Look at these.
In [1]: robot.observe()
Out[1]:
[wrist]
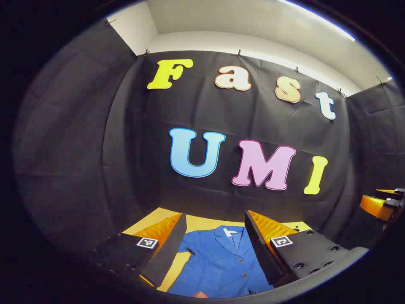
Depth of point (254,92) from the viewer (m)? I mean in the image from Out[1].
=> About 0.694 m
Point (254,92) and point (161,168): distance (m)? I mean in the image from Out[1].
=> About 0.771 m
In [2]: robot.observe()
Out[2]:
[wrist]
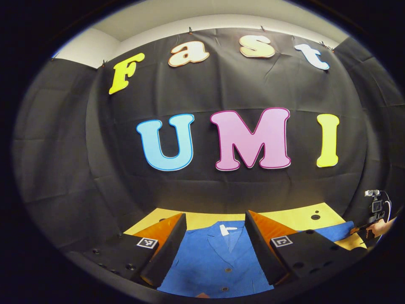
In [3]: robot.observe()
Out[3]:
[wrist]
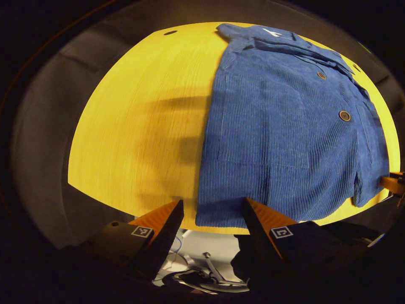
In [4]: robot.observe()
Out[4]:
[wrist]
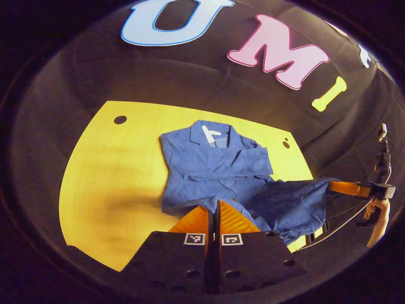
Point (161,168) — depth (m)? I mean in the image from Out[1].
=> About 0.791 m
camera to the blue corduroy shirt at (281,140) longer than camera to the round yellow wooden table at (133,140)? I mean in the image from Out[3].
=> No
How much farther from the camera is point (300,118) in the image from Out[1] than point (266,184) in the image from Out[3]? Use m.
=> 0.513 m
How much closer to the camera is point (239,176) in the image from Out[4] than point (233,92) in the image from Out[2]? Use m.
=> 0.083 m
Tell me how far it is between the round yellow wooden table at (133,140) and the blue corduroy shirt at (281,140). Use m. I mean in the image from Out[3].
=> About 0.207 m
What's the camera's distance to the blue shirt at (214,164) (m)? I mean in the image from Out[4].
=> About 0.425 m
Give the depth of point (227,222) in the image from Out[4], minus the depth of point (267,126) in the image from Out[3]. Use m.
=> -0.059 m
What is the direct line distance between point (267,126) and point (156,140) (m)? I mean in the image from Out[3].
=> About 0.148 m
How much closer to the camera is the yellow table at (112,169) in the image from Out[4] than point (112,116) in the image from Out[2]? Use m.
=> 0.352 m
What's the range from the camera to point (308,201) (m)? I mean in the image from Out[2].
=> About 0.495 m
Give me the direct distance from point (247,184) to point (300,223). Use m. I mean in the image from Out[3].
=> About 0.083 m
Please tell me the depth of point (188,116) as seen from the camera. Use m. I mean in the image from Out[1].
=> About 0.742 m
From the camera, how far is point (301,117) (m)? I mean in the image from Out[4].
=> About 0.520 m
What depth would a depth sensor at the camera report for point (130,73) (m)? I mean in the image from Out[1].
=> About 0.719 m
